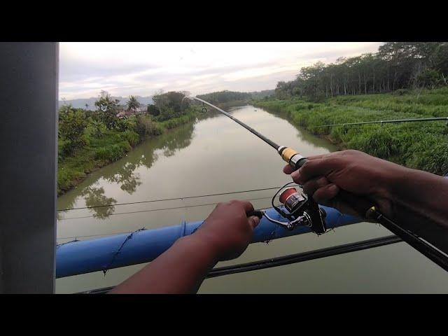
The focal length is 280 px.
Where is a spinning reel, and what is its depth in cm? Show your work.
Position in the image: (297, 210)
Endpoints: (273, 197), (325, 226)
Size in pixels = √((325 - 273)² + (226 - 197)²) = 60 px
True size ≈ 11.0 cm
Depth = focal length · true size / size in pixels = 280 · 11.0 / 60 = 51.3 cm
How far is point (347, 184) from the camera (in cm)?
43.4
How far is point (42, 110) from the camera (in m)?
0.358
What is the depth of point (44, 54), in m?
0.347
